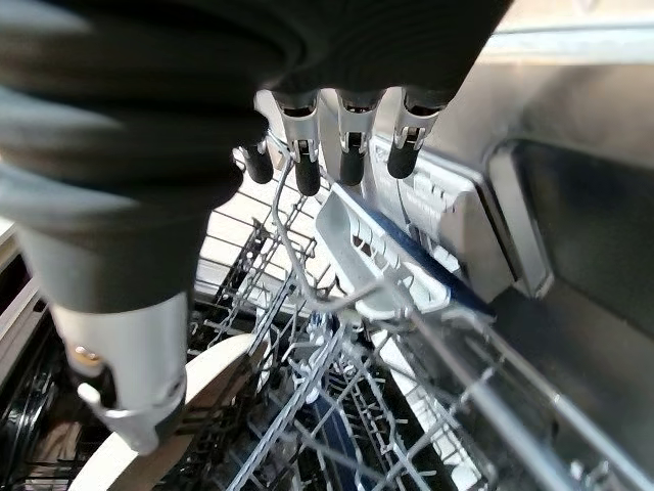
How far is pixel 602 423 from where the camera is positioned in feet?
0.518

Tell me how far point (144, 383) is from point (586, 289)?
0.176 m

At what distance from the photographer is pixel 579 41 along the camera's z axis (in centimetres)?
11.1

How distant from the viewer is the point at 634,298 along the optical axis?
126 mm

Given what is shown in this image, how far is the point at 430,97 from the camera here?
10.0cm

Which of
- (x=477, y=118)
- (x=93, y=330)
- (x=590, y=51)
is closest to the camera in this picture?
(x=93, y=330)

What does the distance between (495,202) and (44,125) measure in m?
0.182

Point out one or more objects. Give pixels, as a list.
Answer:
- cutlery basket [389,262]
- plate [184,418]

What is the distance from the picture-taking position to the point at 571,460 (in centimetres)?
17.0

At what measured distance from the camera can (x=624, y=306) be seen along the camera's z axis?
13.1 centimetres

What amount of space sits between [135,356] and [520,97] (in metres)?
0.170

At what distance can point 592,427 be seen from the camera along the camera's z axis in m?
0.158

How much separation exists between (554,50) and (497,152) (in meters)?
0.046

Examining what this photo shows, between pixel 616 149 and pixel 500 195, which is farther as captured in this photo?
pixel 500 195

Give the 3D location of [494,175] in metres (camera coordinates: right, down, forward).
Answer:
(0.092, -0.043, 0.163)

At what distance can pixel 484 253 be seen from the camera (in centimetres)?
17.6

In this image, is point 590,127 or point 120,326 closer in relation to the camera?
point 120,326

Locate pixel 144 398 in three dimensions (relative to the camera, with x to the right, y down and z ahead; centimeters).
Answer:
(-4.3, 3.5, 8.3)
